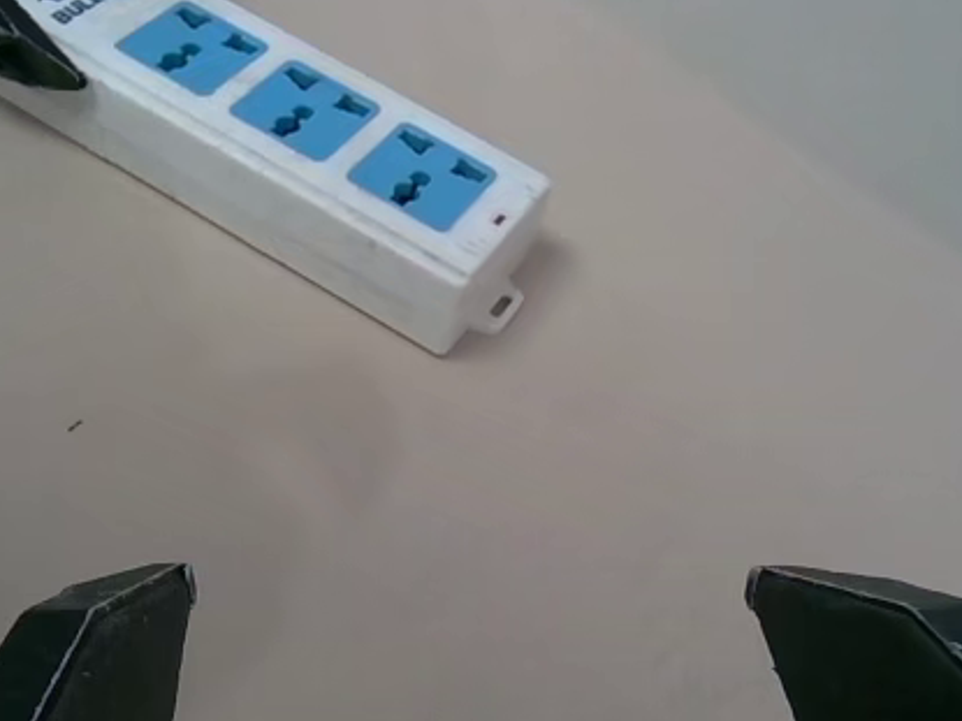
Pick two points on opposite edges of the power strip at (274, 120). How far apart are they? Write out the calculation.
Physical span ≈ 6.5 cm
Edge pixels: (215, 223), (316, 49)
Span in pixels = √((316 − 215)² + (223 − 49)²) = 201 px
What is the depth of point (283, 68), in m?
0.283
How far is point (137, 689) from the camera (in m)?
0.084
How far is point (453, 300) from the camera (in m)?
0.261
